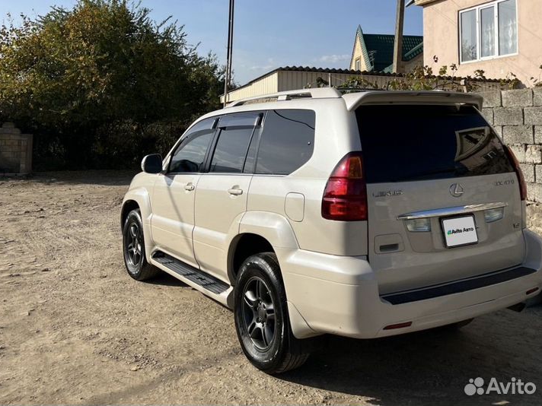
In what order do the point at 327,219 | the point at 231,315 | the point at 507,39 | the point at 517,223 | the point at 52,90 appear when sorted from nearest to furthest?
the point at 327,219 → the point at 517,223 → the point at 231,315 → the point at 507,39 → the point at 52,90

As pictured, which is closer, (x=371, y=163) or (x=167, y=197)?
(x=371, y=163)

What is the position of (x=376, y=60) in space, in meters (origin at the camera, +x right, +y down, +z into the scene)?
(6.05, -8.19, 28.97)

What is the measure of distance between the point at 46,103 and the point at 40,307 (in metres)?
13.0

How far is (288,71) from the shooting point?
1228 centimetres

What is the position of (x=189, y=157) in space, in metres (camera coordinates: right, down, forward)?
(-0.78, -0.44, 4.84)

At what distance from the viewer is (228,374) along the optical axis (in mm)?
3522

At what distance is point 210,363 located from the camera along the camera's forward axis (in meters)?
3.71

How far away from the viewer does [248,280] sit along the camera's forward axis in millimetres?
3588

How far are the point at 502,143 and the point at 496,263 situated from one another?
91 centimetres

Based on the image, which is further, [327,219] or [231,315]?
[231,315]

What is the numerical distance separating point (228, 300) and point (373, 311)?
4.68ft

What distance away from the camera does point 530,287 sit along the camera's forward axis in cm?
342

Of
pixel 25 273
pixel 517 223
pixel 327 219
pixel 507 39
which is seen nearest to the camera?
pixel 327 219

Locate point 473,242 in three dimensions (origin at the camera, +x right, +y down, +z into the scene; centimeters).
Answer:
(128, 25, 321)

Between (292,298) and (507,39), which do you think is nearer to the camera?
(292,298)

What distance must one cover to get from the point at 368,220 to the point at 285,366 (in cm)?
116

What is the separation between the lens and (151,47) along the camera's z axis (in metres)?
17.0

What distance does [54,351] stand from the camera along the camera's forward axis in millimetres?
3896

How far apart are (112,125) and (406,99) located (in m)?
17.1

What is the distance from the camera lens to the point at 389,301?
287 centimetres

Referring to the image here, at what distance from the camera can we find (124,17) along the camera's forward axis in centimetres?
1730

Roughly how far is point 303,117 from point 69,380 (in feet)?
7.86
